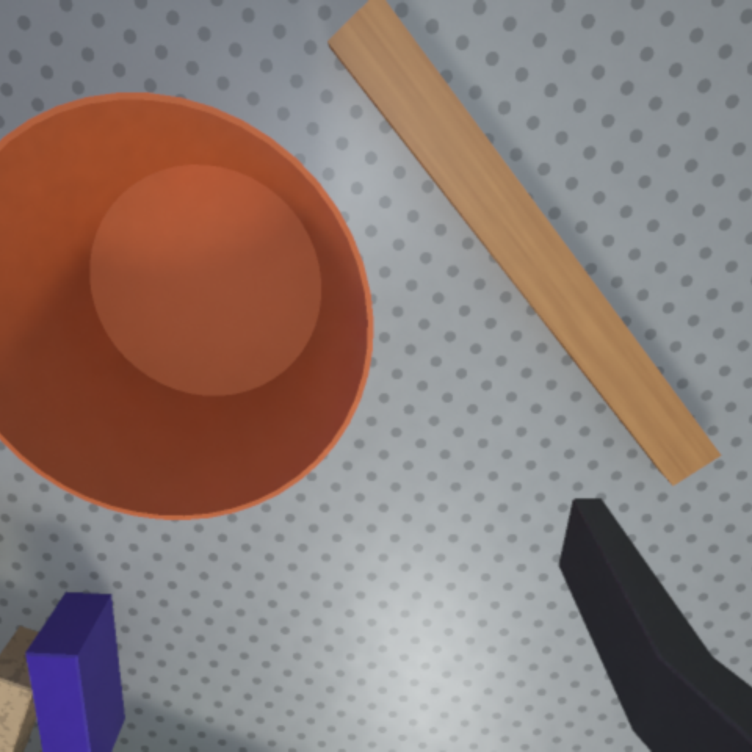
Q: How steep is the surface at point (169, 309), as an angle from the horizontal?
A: 0°
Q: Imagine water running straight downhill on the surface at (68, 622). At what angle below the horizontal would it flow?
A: 90°
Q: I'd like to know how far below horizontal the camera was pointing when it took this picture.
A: 70°
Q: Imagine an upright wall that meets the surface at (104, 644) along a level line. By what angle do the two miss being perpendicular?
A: 90°
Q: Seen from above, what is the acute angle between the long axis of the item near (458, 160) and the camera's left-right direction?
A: 50°
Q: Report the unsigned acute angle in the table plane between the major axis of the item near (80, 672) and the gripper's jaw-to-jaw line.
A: 87°
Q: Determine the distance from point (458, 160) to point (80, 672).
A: 0.228 m
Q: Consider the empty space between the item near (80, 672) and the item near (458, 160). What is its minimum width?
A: 0.206 m
